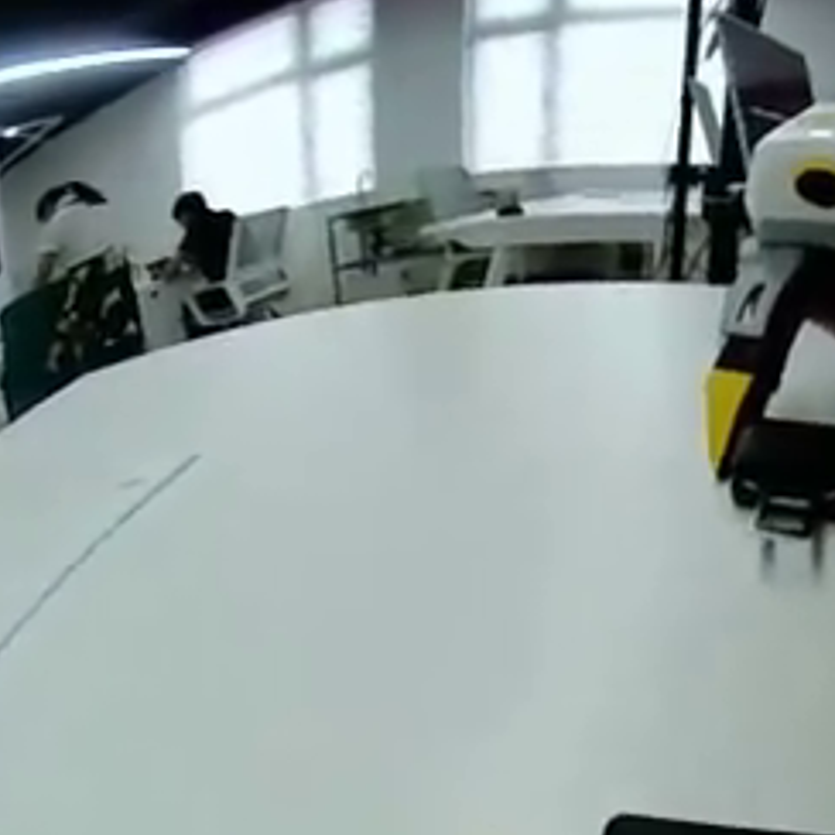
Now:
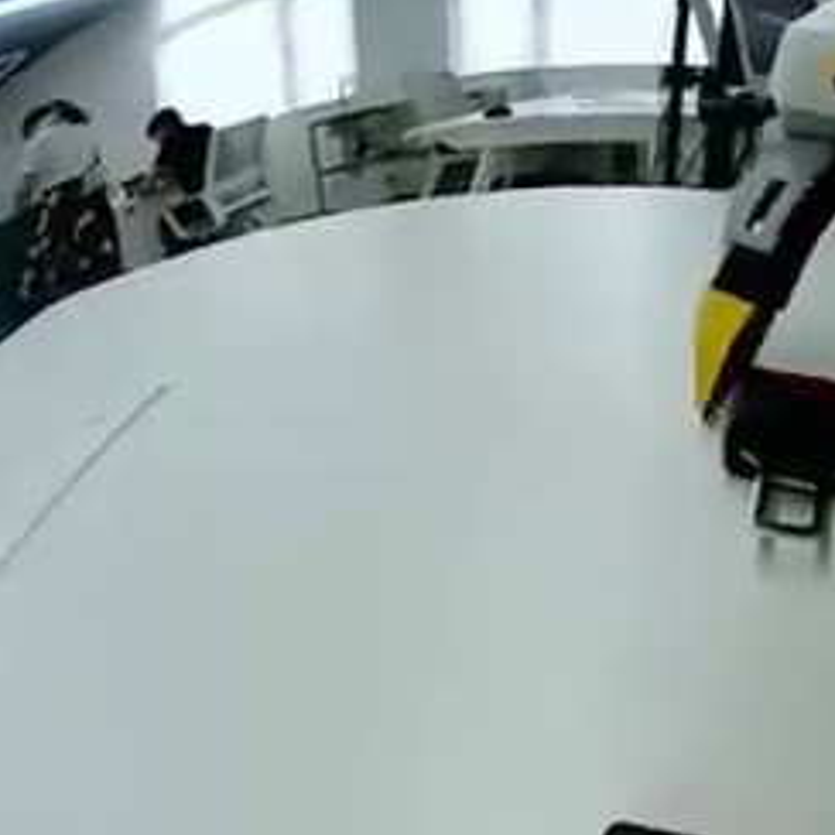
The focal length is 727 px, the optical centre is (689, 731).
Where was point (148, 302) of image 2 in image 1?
[171, 380]
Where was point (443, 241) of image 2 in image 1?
[456, 330]
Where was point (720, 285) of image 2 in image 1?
[722, 366]
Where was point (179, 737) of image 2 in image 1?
[210, 761]
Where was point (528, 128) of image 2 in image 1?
[540, 227]
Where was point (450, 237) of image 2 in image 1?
[463, 327]
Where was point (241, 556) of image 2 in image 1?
[272, 604]
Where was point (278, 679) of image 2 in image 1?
[308, 711]
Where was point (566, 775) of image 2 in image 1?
[583, 794]
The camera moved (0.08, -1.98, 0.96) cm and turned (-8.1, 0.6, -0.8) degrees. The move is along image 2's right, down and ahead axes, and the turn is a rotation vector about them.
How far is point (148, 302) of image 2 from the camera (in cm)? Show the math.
In image 1: (171, 380)
Lens distortion: too large to triangulate
Estimated depth ≈ 44.4 cm
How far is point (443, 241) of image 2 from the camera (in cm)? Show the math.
In image 1: (456, 330)
Lens distortion: too large to triangulate
Estimated depth ≈ 44.5 cm
